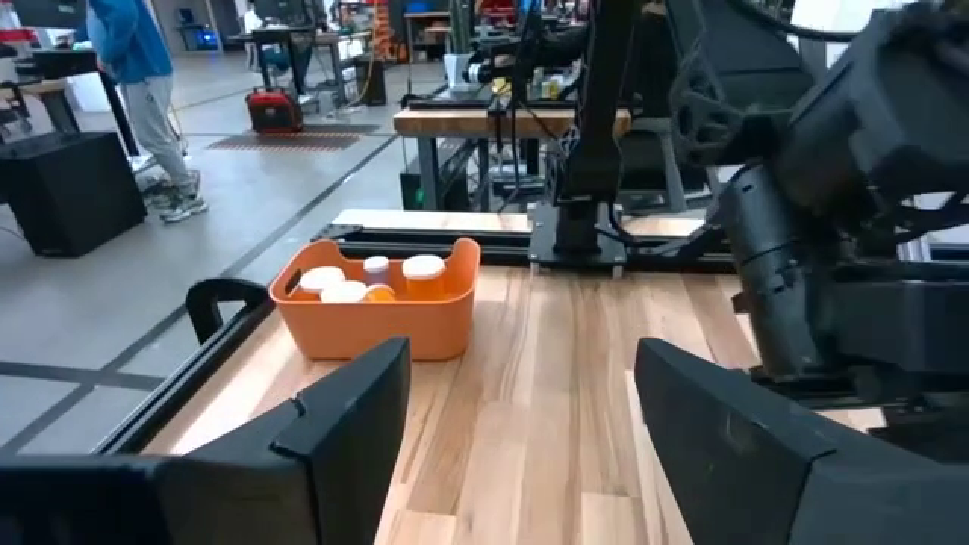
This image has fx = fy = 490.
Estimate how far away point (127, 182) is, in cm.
287.6
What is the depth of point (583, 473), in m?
0.372
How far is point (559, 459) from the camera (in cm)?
38.4
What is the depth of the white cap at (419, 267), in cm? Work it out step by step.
True span ≈ 4.4 cm
Edge pixels: (403, 267), (444, 267)
Span in pixels = 444 − 403 = 41 px
Distance = focal length × true span ÷ span in pixels = 490 × 4.4 ÷ 41 = 52.6 cm
